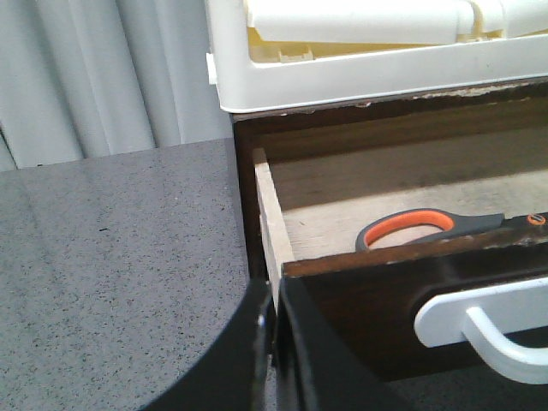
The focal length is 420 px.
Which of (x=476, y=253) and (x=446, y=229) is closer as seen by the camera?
(x=476, y=253)

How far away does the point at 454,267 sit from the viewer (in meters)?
0.170

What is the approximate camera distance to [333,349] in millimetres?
79

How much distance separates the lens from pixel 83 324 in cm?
41.3

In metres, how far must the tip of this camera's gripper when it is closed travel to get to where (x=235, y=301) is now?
0.319

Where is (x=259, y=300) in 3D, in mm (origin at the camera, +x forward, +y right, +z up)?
(96, -4, -25)

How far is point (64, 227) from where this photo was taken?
0.570 meters

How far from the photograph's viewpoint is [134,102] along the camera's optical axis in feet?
2.409

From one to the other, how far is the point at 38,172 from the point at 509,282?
2.449 feet

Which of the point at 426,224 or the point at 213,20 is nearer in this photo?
the point at 213,20

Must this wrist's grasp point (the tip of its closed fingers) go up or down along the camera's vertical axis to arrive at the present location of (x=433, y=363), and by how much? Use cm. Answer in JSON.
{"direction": "down", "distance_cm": 4.8}

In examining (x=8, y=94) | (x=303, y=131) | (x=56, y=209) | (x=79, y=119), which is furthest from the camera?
(x=79, y=119)

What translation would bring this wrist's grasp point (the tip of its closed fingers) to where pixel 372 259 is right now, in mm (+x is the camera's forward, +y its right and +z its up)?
(50, 39, 5)

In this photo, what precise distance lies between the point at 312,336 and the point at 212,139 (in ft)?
2.435

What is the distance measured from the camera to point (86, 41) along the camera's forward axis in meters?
0.665

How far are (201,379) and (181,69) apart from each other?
714 mm

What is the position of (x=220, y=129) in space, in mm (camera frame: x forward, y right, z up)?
(802, -103, 112)

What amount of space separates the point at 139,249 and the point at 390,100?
364 millimetres

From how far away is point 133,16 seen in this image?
0.684m

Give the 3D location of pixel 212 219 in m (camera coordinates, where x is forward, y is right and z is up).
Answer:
(0.559, -0.082, -0.041)

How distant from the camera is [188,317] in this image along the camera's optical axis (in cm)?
40.9

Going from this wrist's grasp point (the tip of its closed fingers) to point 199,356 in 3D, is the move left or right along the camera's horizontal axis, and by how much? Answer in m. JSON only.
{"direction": "left", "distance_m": 0.065}

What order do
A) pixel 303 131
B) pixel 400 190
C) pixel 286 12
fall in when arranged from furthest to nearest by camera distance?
pixel 400 190
pixel 303 131
pixel 286 12

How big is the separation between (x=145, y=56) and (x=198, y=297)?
46.1cm

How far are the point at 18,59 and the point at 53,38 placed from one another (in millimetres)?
62

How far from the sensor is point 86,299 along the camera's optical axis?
0.443m

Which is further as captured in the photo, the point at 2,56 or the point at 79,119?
the point at 79,119
